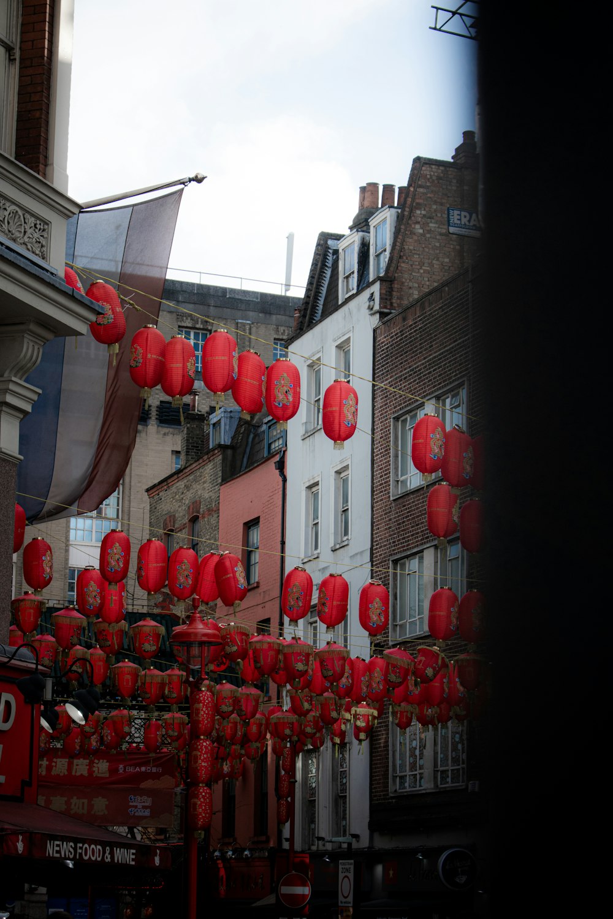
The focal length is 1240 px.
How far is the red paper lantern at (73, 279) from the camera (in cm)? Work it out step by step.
Endpoints: (66, 265), (81, 293)
True size ≈ 35.5 cm
Size in the image = √((81 − 66)² + (293 − 265)²) = 32 px
Distance from the camera = focal length × true size ÷ size in the image = 1240 × 35.5 ÷ 32 = 1375.6 cm
